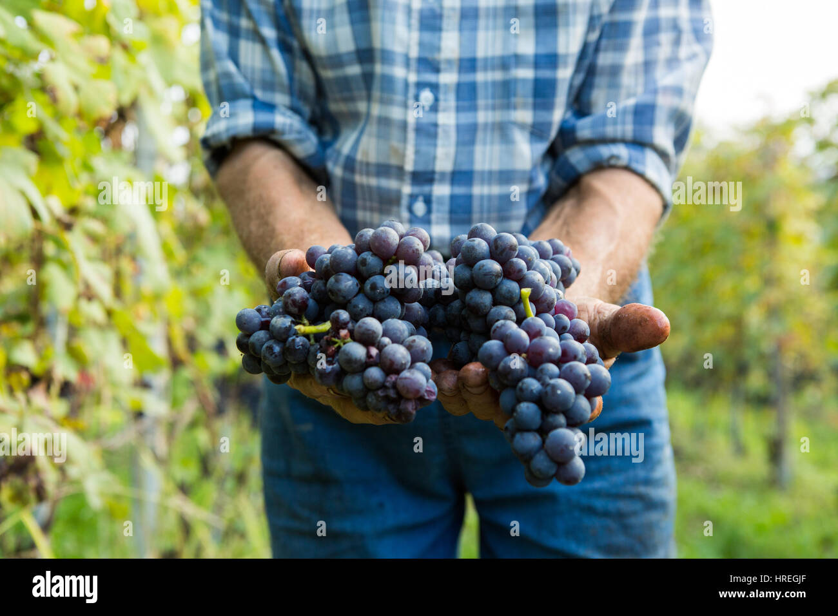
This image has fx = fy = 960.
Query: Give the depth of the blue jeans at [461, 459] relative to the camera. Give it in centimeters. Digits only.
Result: 90.5
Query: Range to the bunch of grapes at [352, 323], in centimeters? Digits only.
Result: 68.1
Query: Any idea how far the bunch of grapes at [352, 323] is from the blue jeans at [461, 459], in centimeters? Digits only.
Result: 27.4
